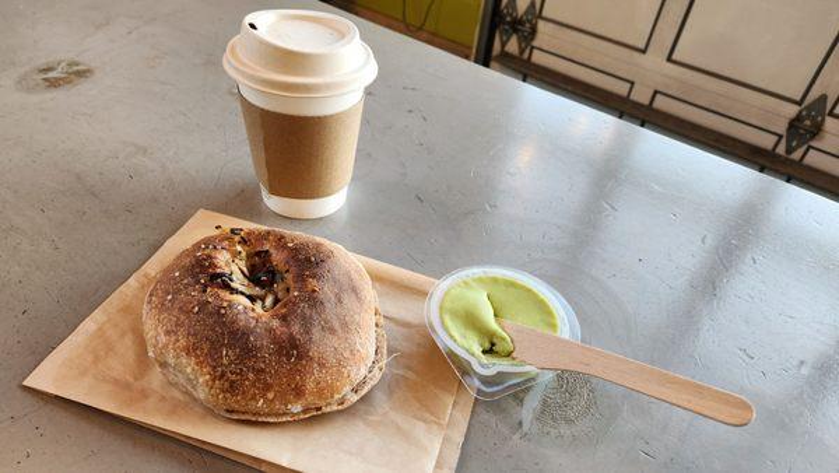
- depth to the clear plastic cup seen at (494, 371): 39.7 cm
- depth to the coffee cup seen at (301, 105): 43.1 cm
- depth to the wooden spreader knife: 39.0 cm
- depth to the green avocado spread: 42.3 cm
